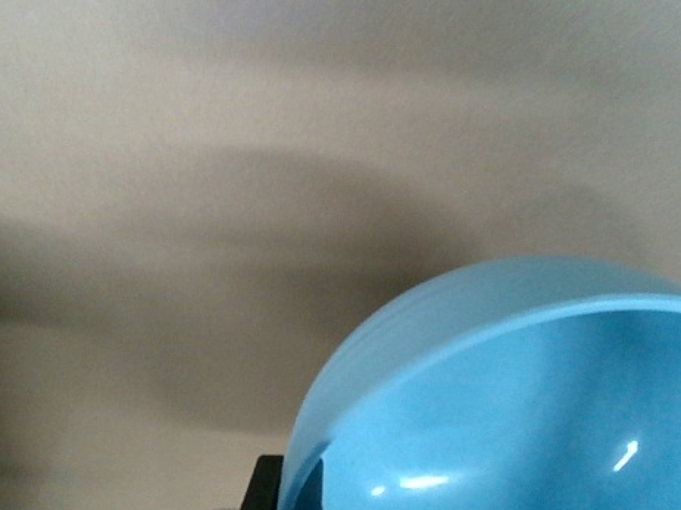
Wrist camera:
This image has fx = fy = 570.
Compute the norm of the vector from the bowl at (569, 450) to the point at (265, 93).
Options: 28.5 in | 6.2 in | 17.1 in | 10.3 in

6.2 in

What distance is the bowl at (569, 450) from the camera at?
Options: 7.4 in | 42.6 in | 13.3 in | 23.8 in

7.4 in

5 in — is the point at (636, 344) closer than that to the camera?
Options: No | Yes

No

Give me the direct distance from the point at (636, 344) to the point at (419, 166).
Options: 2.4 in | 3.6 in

3.6 in

